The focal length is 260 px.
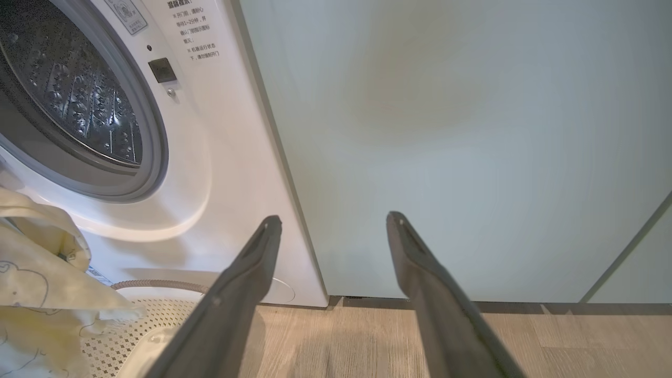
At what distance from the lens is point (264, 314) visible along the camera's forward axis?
55.8 cm

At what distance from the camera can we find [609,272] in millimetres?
341

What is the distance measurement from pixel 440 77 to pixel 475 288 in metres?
0.341

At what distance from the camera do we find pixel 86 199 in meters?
0.428

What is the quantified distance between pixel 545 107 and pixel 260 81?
255 mm

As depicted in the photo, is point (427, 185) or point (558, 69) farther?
point (427, 185)

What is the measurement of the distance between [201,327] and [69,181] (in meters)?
0.538

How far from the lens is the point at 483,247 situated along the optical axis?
13.39 inches

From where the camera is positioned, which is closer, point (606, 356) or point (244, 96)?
point (244, 96)

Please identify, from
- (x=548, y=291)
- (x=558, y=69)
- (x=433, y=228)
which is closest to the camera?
(x=558, y=69)

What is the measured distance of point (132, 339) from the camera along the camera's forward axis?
0.494 metres

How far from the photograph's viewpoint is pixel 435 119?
0.778ft

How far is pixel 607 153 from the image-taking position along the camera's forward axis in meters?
0.235

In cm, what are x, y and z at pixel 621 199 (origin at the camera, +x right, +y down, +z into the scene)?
(31.1, 1.0, 26.4)

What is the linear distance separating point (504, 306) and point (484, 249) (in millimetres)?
250

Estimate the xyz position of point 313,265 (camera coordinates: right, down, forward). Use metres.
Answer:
(-0.037, 0.126, 0.424)

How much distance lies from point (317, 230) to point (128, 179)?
1.017ft

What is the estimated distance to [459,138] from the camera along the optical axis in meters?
0.246

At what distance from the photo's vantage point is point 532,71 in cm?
20.1

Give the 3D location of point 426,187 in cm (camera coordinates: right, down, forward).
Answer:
(10.1, -0.3, 28.8)

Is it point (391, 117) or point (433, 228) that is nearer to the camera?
point (391, 117)

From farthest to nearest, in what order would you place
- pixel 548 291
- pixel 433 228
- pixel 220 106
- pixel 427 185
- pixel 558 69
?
pixel 548 291 > pixel 433 228 > pixel 427 185 > pixel 220 106 > pixel 558 69

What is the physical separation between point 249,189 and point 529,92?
30.8cm
